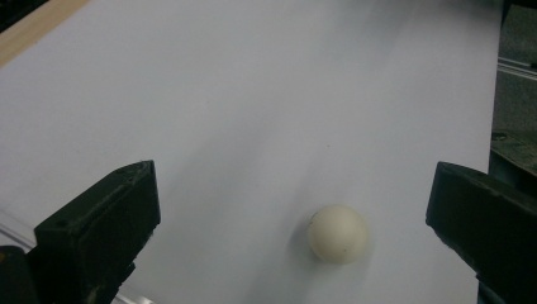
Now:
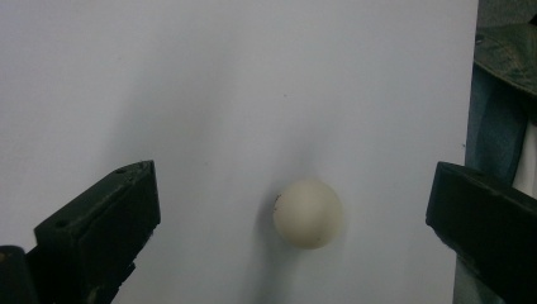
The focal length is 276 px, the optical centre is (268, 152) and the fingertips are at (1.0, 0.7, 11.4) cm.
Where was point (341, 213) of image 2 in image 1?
[366, 238]
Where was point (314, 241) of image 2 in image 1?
[341, 252]
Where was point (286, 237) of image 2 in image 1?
[317, 246]
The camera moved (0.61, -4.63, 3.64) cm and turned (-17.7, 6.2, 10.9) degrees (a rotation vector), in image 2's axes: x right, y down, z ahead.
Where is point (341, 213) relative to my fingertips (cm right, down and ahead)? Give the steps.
Same point in image 1: (366, 238)
Lens distortion: small
Corrected for the turn = (366, 238) rotated by (17.7, -6.2, -10.9) degrees = (336, 133)
Parallax in y = 133 - 213 = -80 px
Pixels from centre = 133 - 152 = -19 px
Depth = (focal length × move down - pixels from centre × move ahead) / parallax = (276 × (-4.63) - (-19) × 3.64) / (-80) = (-1277.88 - (-69.16)) / (-80) = -1208.72 / (-80) = 15.1 cm
Right of the camera = (x - centre x) × depth / focal length = (341 - 268) × 15.1 / 276 = 4.0 cm
Down from the camera = (y - centre y) × depth / focal length = (213 - 152) × 15.1 / 276 = 3.3 cm
From the fingertips = (right, down, depth) - fingertips = (4.0, 3.3, 15.1) - (1.0, 0.7, 11.4) = (3.0, 2.6, 3.7) cm
Between the fingers? no
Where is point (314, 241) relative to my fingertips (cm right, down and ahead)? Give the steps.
Same point in image 1: (341, 252)
Lens distortion: small
Corrected for the turn = (341, 252) rotated by (17.7, -6.2, -10.9) degrees = (315, 150)
Parallax in y = 150 - 241 = -91 px
Pixels from centre = 150 - 152 = -2 px
Depth = (focal length × move down - pixels from centre × move ahead) / parallax = (276 × (-4.63) - (-2) × 3.64) / (-91) = (-1277.88 - (-7.28)) / (-91) = -1270.6 / (-91) = 14.0 cm
Right of the camera = (x - centre x) × depth / focal length = (314 - 268) × 14.0 / 276 = 2.3 cm
Down from the camera = (y - centre y) × depth / focal length = (241 - 152) × 14.0 / 276 = 4.5 cm
From the fingertips = (right, down, depth) - fingertips = (2.3, 4.5, 14.0) - (1.0, 0.7, 11.4) = (1.3, 3.8, 2.6) cm
Between the fingers? no
